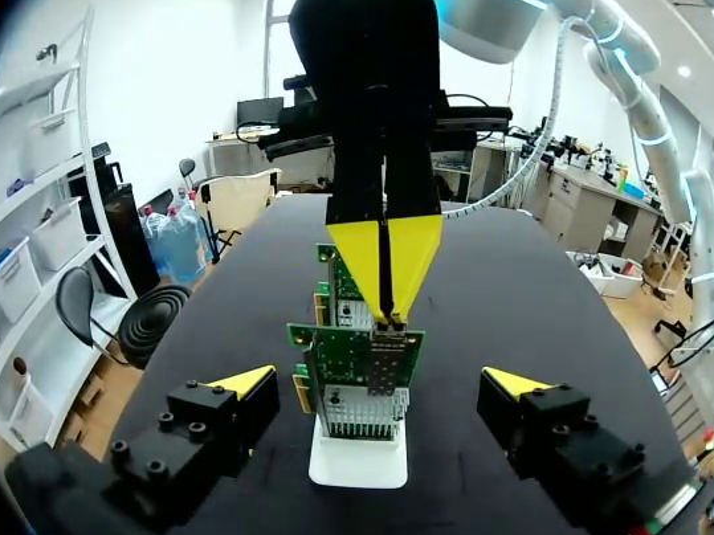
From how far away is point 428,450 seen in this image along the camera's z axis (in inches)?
7.85

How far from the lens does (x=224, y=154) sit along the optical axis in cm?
267.2

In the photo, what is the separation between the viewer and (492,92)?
7.401ft

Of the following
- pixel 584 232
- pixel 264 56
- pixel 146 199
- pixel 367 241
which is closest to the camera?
pixel 367 241

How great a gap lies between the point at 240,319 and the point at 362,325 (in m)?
0.20

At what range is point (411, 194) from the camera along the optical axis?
10.9cm

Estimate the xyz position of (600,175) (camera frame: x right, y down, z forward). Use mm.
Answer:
(2500, -977, 1939)

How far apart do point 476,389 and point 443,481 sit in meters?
0.11

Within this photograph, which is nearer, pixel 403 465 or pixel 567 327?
pixel 403 465

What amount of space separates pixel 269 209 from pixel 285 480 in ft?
1.87

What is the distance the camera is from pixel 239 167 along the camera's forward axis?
298.9 centimetres

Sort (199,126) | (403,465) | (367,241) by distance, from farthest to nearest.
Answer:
(199,126), (403,465), (367,241)

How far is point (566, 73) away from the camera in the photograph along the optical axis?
5.997ft

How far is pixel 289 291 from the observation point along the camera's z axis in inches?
15.11

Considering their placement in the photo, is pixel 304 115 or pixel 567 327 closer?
pixel 304 115

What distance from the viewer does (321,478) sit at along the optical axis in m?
0.18

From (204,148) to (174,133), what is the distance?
0.50 metres

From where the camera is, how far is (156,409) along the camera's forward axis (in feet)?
0.68

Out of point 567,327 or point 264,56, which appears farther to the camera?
point 264,56

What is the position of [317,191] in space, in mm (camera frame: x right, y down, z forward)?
(-448, -844, 3000)

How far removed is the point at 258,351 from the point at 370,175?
24.9cm

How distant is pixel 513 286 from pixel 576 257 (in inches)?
68.82

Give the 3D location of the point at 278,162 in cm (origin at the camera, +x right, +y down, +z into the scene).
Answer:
(-91.8, -121.3, 298.3)
